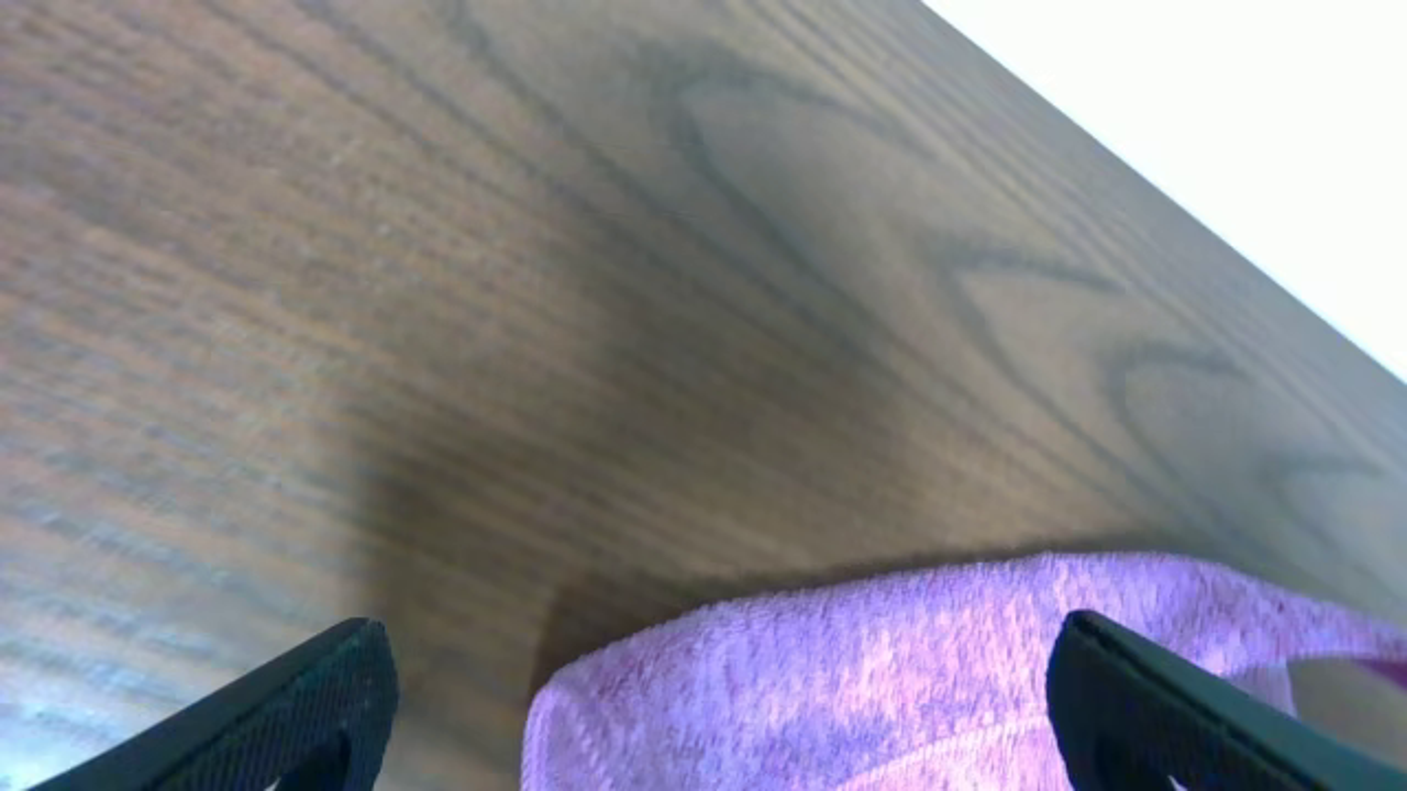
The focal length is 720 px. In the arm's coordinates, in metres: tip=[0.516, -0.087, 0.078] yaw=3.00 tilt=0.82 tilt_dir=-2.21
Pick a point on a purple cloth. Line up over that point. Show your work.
Purple cloth: at (862, 684)
Going straight down, the gripper lands at: (539, 614)
Error right in the image ≈ 0.092 m
Error up in the image ≈ -0.020 m
Image right, in the arm's axes = (cos(yaw), sin(yaw)) = (cos(3.00), sin(3.00)) = (-0.990, 0.141)
Image up, in the arm's axes = (-sin(yaw), cos(yaw)) = (-0.141, -0.990)
Move = error right * image right + error up * image up = 0.092 * (-0.990, 0.141) + (-0.020) * (-0.141, -0.990) = (-0.088, 0.033) m
Target = tip + move = (0.516, -0.087) + (-0.088, 0.033) = (0.428, -0.054) m
Length of the move = sqrt((-0.088)^2 + 0.033^2) = 0.094 m
Already lined up (within 0.02 m)? 0.094 >= 0.02, so no
